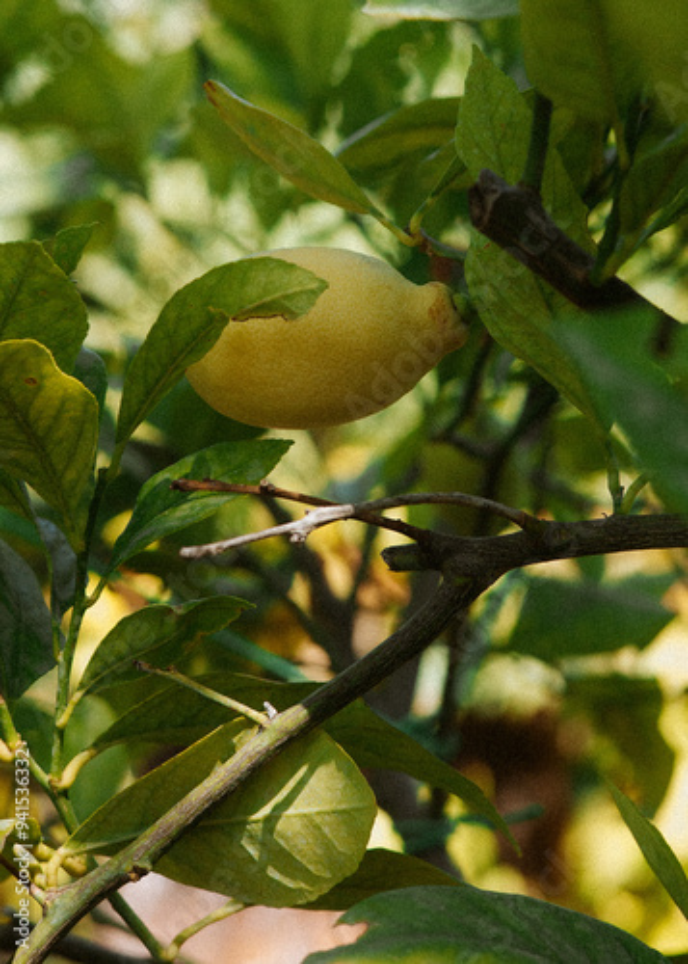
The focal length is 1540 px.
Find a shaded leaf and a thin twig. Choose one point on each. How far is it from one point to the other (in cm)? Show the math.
Shaded leaf: pixel (251, 822), depth ≈ 50.6 cm
Thin twig: pixel (336, 513), depth ≈ 47.5 cm
Difference in the image plane ≈ 10.6 cm
Depth difference = 50.6 - 47.5 = 3.1 cm
Straight-line distance = √(difference in the image plane² + depth difference²) = √(10.6² + 3.1²) = 11.0 cm
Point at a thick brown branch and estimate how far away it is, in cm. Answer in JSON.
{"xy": [544, 245], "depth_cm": 44.8}
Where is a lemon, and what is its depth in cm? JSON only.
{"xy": [330, 348], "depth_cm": 53.8}
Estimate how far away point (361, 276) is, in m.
0.544
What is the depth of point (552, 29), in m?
0.452
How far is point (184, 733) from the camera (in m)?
0.552
